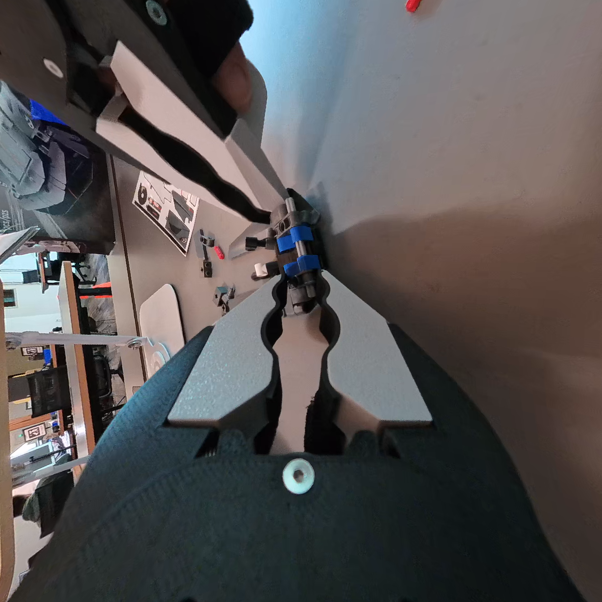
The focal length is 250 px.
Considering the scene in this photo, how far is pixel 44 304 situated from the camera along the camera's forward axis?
4799 mm

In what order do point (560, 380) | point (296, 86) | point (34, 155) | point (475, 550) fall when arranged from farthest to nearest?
point (34, 155) → point (296, 86) → point (560, 380) → point (475, 550)

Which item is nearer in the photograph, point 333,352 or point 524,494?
point 524,494

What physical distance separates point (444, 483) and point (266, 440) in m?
0.18

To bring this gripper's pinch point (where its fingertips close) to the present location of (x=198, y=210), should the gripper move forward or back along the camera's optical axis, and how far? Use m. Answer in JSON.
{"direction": "forward", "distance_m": 0.112}

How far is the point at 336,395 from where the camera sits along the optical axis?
0.225 ft

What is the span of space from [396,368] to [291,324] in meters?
0.11

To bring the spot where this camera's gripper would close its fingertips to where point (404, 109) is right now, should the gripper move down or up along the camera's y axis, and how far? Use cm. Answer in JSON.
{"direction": "up", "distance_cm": 7.4}

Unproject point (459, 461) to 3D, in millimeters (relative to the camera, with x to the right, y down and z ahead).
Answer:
(35, 35, 55)

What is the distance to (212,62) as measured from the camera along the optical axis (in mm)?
101

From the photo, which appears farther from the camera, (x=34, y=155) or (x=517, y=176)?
(x=34, y=155)

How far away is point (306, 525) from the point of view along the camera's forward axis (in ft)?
0.14

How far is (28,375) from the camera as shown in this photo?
257.2 cm

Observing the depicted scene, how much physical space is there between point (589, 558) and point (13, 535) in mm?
349

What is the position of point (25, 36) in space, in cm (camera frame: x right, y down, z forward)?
(-9.3, -8.9, 8.5)

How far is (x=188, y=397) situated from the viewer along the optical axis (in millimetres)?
68

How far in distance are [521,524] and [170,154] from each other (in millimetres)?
181

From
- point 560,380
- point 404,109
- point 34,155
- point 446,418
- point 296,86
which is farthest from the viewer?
point 34,155

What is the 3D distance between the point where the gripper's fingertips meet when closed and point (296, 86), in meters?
0.12

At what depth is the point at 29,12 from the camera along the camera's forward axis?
77mm

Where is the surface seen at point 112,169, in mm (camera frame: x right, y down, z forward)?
(-370, -258, 495)

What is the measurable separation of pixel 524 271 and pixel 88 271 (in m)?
6.36

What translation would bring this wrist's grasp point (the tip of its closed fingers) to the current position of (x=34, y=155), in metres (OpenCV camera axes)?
(-0.470, -0.242, 0.294)

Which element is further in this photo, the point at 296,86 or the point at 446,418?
the point at 296,86

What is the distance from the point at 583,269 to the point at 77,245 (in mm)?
674

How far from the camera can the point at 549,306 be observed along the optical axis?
0.293 feet

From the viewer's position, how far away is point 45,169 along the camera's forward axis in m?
0.45
